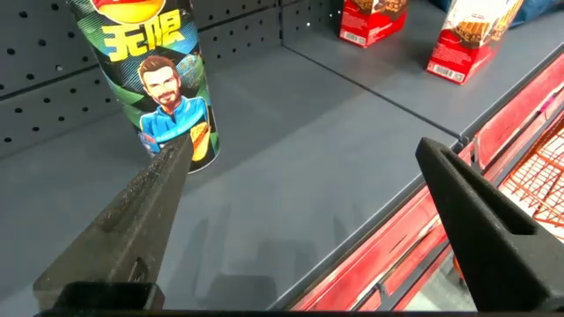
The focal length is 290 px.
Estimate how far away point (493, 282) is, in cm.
7.8
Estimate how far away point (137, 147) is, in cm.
32.9
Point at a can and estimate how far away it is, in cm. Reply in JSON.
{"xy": [139, 32], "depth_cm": 19.4}
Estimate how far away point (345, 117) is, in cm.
34.1
